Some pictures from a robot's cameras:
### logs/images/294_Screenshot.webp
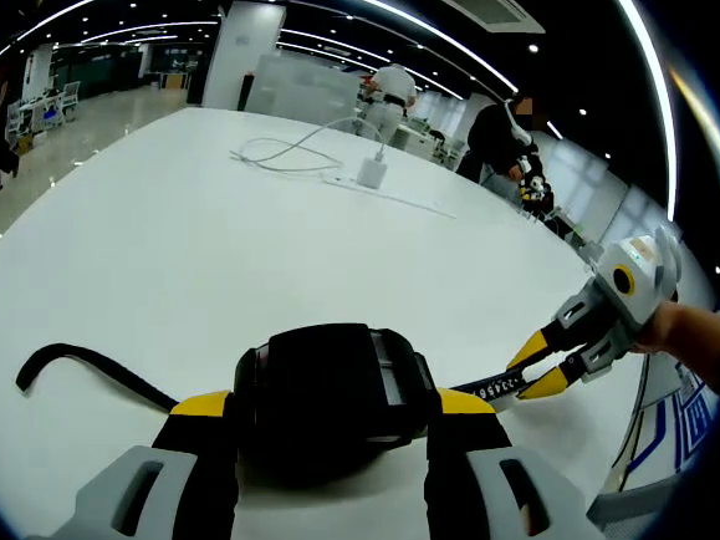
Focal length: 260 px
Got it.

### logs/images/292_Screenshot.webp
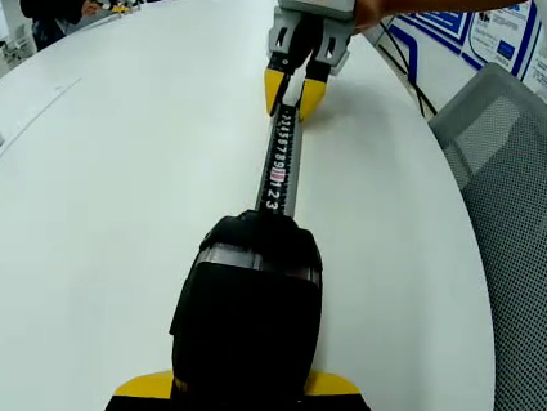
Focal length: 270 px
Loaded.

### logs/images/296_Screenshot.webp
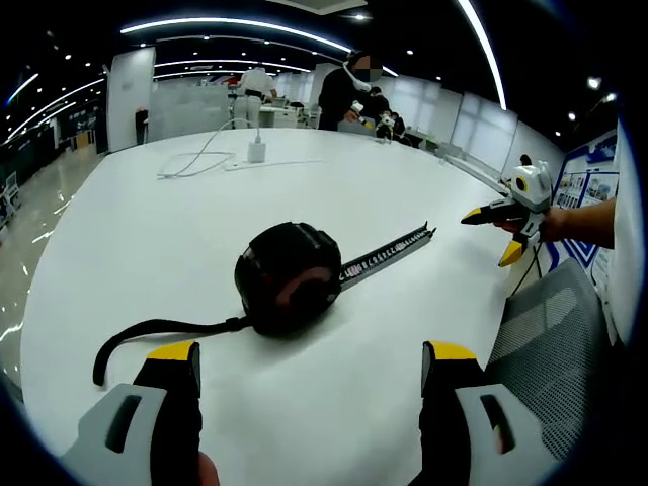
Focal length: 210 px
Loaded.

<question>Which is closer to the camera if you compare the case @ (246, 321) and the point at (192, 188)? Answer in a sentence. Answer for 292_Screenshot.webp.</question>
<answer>Pretty sure it's the case @ (246, 321).</answer>
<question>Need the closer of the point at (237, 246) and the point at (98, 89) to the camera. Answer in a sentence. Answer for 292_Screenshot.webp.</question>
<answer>The point at (237, 246) is in front.</answer>
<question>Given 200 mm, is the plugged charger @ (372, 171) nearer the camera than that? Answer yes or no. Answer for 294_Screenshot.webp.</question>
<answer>no</answer>
